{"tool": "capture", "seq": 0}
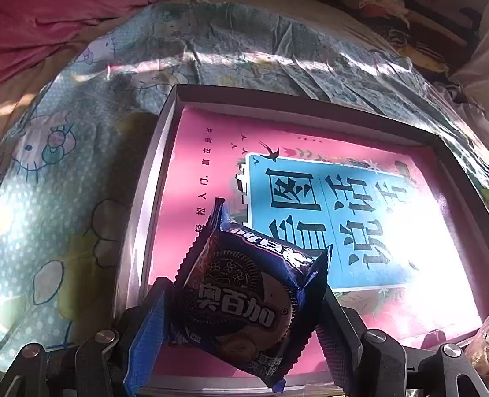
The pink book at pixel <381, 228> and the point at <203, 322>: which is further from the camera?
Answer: The pink book at pixel <381, 228>.
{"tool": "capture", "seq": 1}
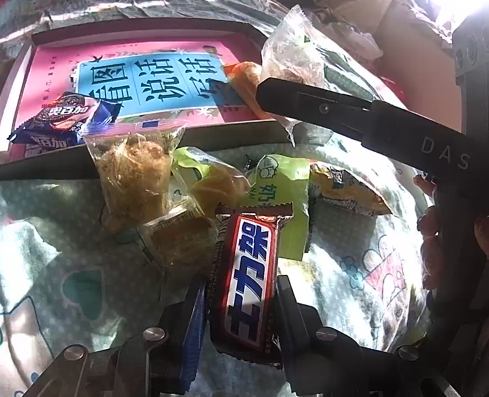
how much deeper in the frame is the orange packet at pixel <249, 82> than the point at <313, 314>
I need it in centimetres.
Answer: Around 16.3 centimeters.
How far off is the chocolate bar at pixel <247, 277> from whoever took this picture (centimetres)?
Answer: Around 10.8 centimeters.
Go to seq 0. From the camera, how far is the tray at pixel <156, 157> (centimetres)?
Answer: Around 17.7 centimeters.
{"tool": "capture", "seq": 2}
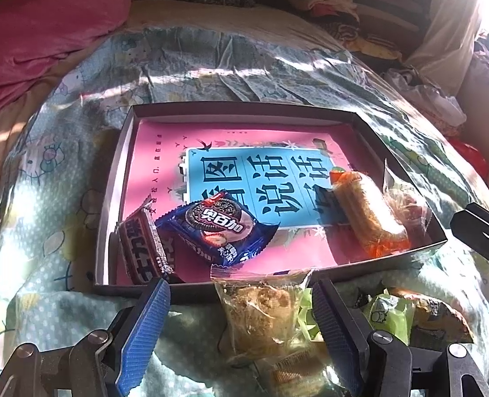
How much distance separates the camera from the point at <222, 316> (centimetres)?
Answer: Around 17.2 centimeters.
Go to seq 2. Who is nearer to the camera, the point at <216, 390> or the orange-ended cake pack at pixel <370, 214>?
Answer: The point at <216, 390>.
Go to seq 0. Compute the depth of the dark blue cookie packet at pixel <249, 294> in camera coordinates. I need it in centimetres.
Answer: Around 9.4 centimeters.
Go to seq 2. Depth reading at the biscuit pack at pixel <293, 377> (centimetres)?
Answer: Around 13.7 centimeters.
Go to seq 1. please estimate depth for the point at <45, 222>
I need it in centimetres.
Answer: Around 13.3 centimeters.
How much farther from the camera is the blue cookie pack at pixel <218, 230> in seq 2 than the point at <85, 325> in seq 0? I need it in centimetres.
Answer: 9.0 centimeters.
